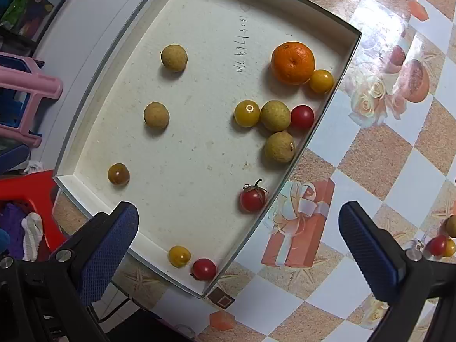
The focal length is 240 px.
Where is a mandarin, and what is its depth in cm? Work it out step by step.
Pixel: (293, 63)
Endpoints: (270, 63), (315, 63)
Apparent span = 315 - 270 = 45 px
Real span: about 3.8 cm
Depth = focal length * real span / apparent span = 240 * 3.8 / 45 = 20.3 cm
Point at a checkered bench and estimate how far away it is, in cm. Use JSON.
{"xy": [418, 151], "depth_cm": 19.9}
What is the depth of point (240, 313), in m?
0.212
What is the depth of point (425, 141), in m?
0.198
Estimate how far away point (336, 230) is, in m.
0.207
